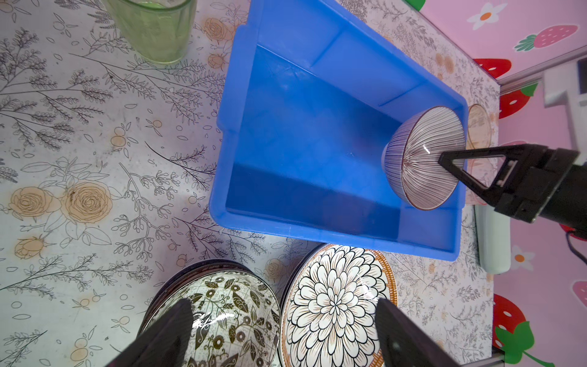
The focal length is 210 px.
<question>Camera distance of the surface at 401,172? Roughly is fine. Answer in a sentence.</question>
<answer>In camera coordinates, the surface at 401,172 has a depth of 23 cm.</answer>
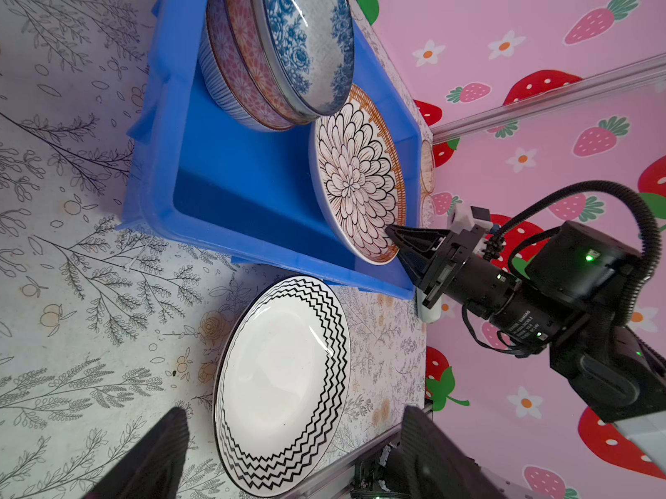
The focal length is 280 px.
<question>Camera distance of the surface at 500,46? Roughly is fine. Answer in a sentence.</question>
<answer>In camera coordinates, the surface at 500,46 has a depth of 66 cm.</answer>
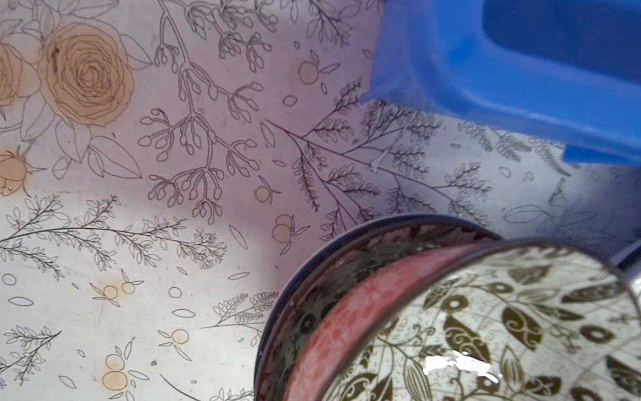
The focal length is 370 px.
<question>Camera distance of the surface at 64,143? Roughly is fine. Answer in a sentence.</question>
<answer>In camera coordinates, the surface at 64,143 has a depth of 16 cm.</answer>
